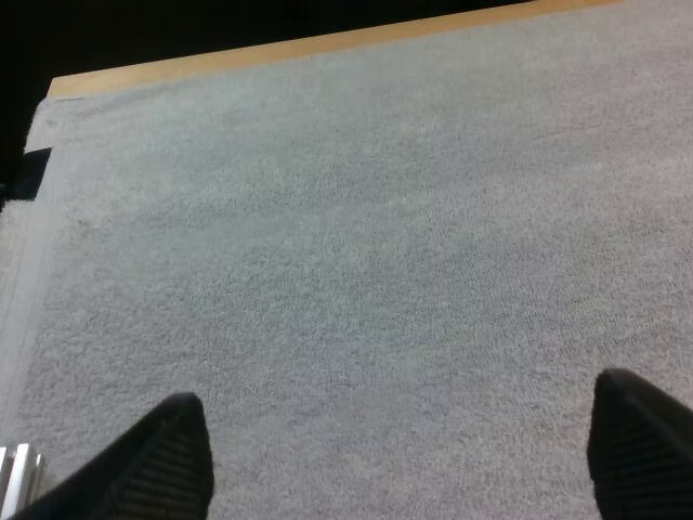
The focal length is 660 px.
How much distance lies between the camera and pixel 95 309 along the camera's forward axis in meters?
0.392

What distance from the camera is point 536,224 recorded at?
40.9cm

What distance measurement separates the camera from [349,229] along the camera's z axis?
0.419 meters

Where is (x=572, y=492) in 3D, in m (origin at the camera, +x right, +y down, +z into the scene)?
(0.096, 0.100, 0.300)

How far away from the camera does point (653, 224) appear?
15.85 inches

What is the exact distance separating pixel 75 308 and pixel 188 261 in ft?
0.231

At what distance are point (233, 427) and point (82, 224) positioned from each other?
0.637ft

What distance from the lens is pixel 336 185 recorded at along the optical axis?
0.446 metres

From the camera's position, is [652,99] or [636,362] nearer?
[636,362]

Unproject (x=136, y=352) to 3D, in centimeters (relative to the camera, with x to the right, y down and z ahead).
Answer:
(-12.4, 4.5, 36.9)

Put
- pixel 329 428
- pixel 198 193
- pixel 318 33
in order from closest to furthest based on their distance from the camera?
pixel 329 428, pixel 198 193, pixel 318 33

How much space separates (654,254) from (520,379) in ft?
0.397

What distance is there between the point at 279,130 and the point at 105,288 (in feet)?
0.568

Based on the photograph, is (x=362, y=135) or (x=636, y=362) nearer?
(x=636, y=362)

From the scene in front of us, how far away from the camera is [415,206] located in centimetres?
42.8

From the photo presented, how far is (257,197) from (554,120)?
21.8cm

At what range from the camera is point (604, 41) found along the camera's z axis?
20.89 inches

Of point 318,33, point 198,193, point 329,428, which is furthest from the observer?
point 318,33

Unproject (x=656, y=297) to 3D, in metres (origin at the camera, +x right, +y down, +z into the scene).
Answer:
(0.164, 0.014, 0.368)

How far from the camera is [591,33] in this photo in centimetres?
53.9

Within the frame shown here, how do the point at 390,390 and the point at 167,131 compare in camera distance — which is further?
the point at 167,131

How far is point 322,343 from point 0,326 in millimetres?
193

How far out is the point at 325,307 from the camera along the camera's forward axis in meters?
0.380
